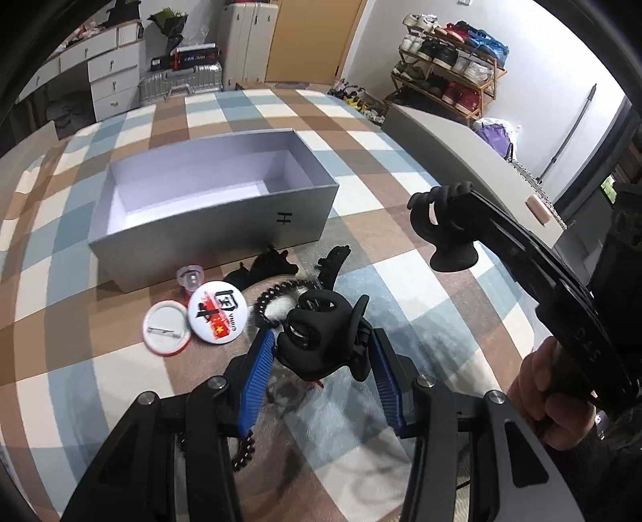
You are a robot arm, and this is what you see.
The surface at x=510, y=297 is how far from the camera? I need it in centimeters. 26.5 centimeters
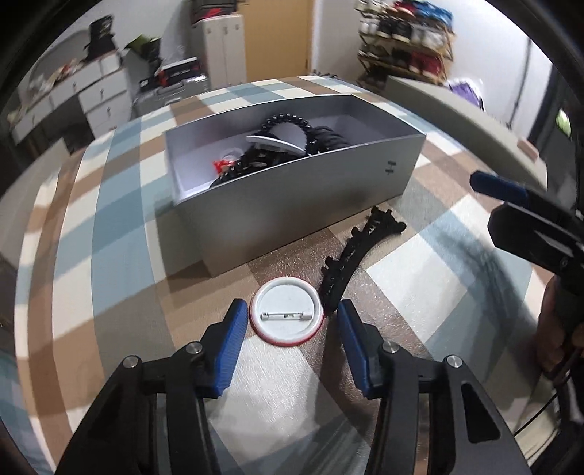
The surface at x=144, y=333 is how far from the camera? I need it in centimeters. 11.4 centimeters
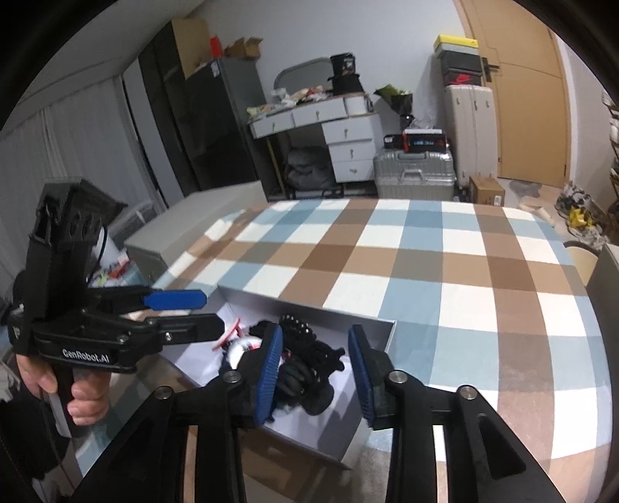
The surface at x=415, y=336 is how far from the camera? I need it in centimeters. 20.7 centimeters
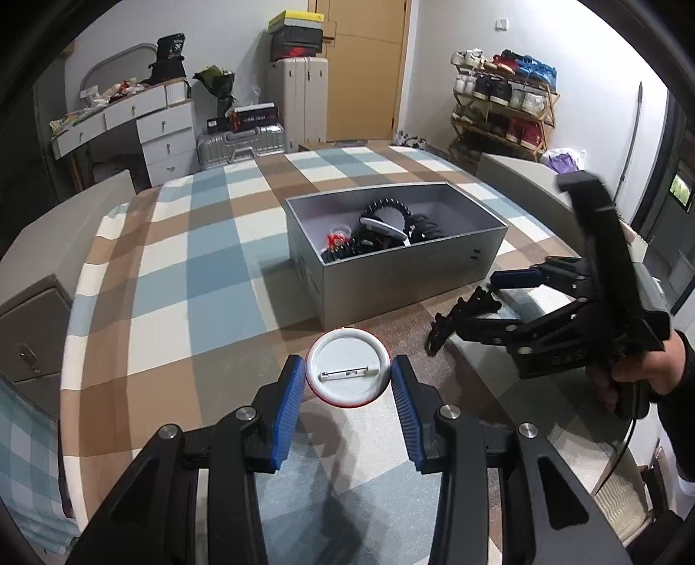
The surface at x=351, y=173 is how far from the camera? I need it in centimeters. 43.1 centimeters
